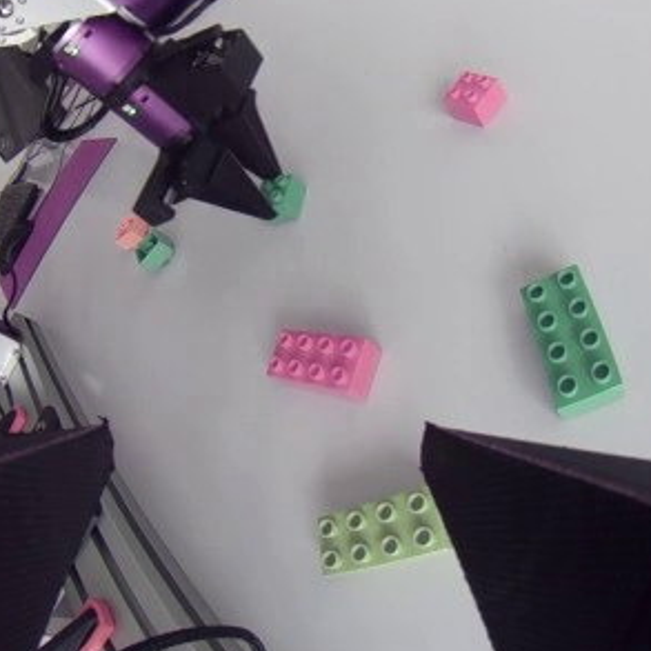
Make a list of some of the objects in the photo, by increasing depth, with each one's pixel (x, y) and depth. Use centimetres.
1. light green toy brick: [405, 525]; 20.3 cm
2. pink toy brick: [345, 367]; 26.6 cm
3. pink toy brick: [474, 98]; 28.7 cm
4. light green toy brick: [287, 194]; 37.8 cm
5. light green toy brick: [156, 249]; 46.8 cm
6. pink toy brick: [129, 234]; 52.8 cm

